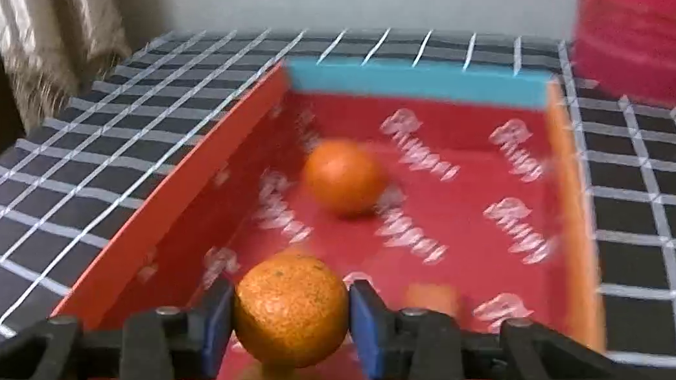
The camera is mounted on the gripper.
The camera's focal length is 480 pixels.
Which would a lidar pulse from the camera bounce back from sooner: the small orange at x=343, y=176 or the dull orange-green fruit at x=292, y=305? Return JSON. Answer: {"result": "the dull orange-green fruit"}
If fog creeps into the image from the top edge, which of the dull orange-green fruit at x=292, y=305 or the small orange at x=343, y=176 is swallowed first? Return JSON. Answer: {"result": "the small orange"}
Starting at the camera, which would the arm touch after the longer straight move, the small orange at x=343, y=176 or the dull orange-green fruit at x=292, y=305? Return JSON. Answer: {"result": "the small orange"}
